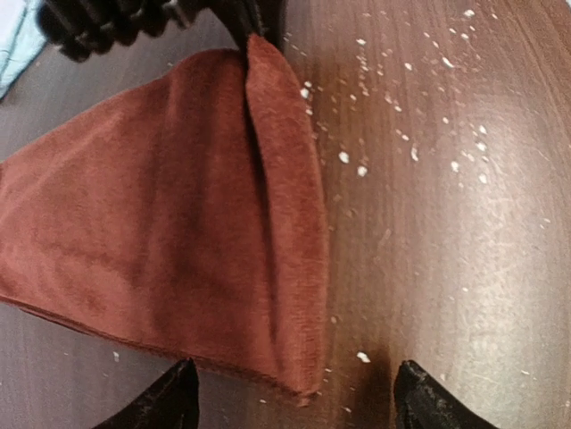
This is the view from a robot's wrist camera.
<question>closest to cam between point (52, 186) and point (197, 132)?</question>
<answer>Point (197, 132)</answer>
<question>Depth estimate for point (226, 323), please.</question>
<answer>Roughly 11.8 cm</answer>
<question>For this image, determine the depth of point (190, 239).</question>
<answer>Roughly 12.5 cm</answer>
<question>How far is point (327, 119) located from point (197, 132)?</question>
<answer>Roughly 6.2 cm</answer>
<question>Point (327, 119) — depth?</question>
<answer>Roughly 13.1 cm</answer>
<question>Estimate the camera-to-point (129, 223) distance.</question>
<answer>Roughly 13.4 cm</answer>
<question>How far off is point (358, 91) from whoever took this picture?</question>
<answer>Roughly 13.0 cm</answer>
